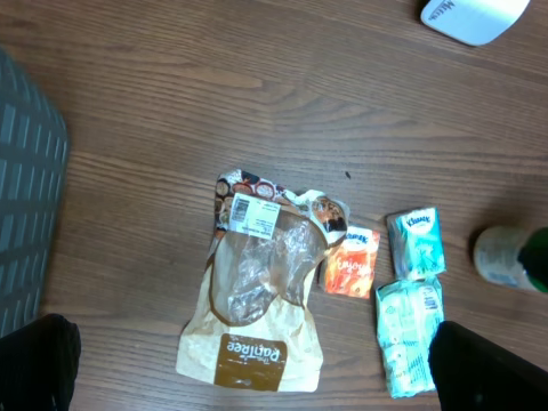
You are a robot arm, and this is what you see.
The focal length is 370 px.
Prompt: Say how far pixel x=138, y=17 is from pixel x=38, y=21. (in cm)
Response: I get 10.6 centimeters.

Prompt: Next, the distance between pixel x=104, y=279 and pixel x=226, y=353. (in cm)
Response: About 15.2 centimeters apart.

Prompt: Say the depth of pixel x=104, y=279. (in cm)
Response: 38.7 centimeters from the camera.

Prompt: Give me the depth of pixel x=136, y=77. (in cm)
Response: Maybe 39.4 centimeters.

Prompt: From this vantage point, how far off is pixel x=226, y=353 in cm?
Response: 37.5 centimeters or so.

